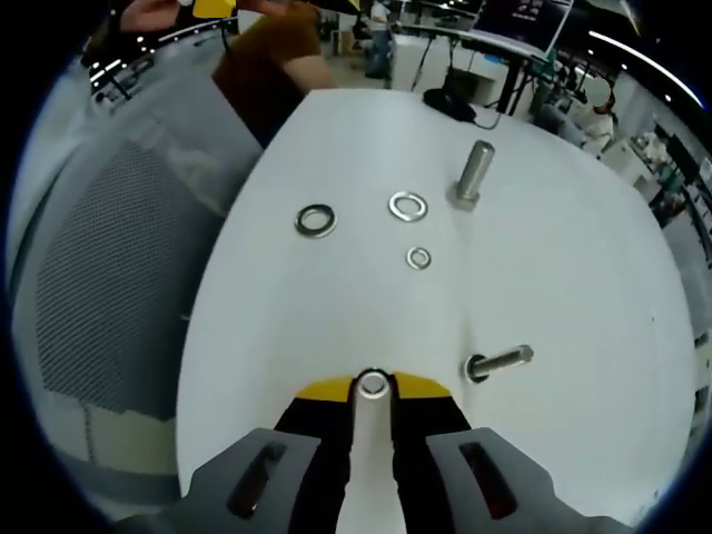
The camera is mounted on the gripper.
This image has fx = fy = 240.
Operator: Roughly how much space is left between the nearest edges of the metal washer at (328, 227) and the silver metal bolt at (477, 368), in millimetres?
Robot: 139
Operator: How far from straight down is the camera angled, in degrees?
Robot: 30
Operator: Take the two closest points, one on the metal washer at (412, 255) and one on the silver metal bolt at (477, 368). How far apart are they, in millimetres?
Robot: 74
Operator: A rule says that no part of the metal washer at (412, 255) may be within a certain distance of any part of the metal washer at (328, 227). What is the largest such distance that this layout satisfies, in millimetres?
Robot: 62
